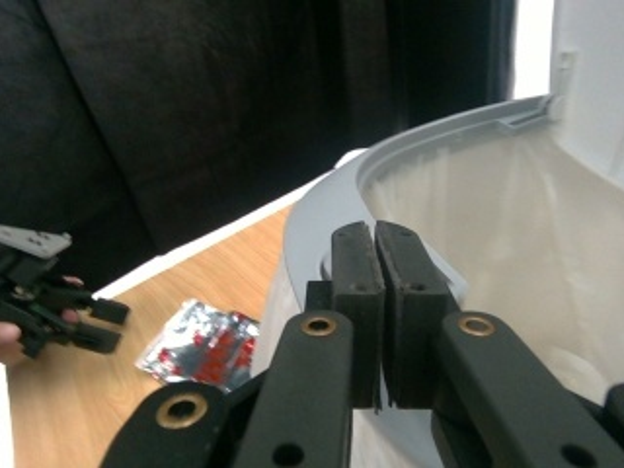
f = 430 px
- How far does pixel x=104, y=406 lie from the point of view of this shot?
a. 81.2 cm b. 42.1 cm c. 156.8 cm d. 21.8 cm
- b
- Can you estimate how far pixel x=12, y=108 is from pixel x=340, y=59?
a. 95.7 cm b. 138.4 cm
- a
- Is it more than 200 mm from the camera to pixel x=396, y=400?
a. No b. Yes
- a
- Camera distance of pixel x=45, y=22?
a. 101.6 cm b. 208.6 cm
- a
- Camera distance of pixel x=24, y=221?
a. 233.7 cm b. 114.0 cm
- b
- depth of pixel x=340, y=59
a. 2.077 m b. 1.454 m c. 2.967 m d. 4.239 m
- b
